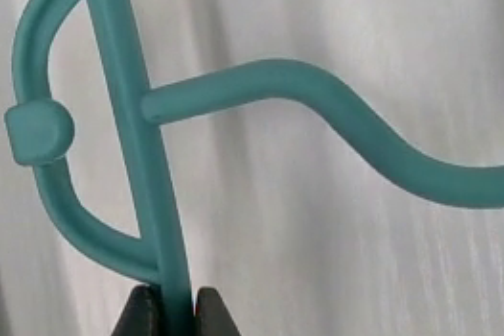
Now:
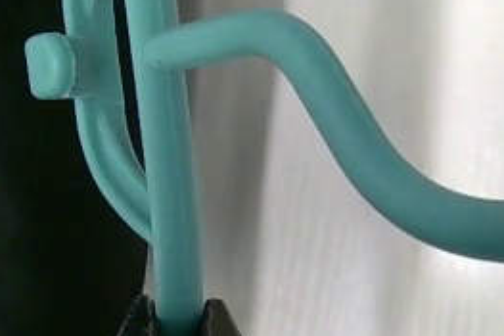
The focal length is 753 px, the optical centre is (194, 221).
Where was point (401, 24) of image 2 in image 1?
out of view
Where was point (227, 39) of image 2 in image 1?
moved
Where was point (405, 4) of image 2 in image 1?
out of view
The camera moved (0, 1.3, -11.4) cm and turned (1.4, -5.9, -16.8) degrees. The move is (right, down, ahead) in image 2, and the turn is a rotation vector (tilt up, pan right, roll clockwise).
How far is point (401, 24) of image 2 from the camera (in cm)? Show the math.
Same point in image 1: out of view, so can't triangulate
Estimated depth ≈ 27.8 cm
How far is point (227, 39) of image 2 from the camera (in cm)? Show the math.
Same point in image 1: it moved, so can't triangulate
Estimated depth ≈ 11.7 cm
